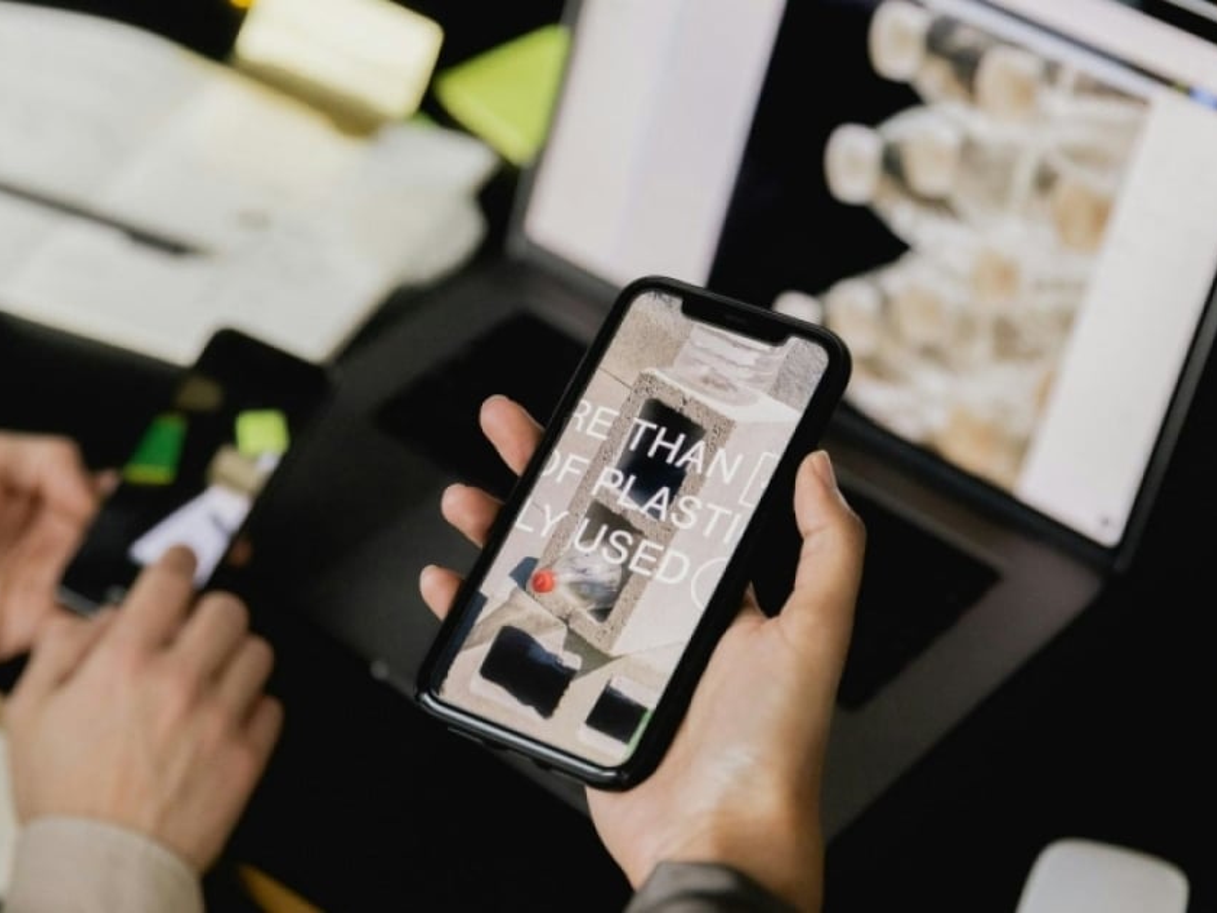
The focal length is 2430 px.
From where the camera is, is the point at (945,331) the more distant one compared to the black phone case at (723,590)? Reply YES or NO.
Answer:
YES.
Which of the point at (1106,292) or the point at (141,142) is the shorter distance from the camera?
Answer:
The point at (1106,292).
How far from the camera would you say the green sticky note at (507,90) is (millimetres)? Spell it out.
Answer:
One thousand nine millimetres.
